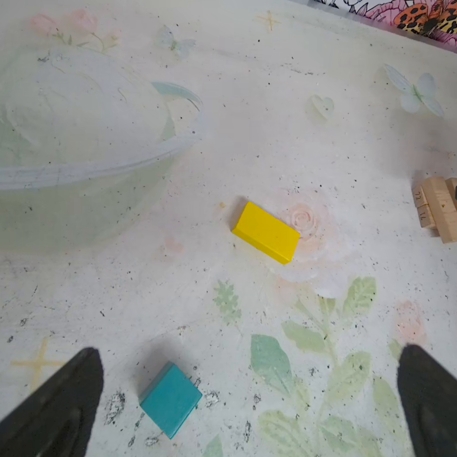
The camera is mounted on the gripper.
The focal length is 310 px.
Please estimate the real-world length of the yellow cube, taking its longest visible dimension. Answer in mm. 60 mm
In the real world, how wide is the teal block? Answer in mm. 32 mm
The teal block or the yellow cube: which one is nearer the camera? the teal block
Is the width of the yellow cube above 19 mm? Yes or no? yes
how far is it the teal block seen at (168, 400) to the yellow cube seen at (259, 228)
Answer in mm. 144 mm
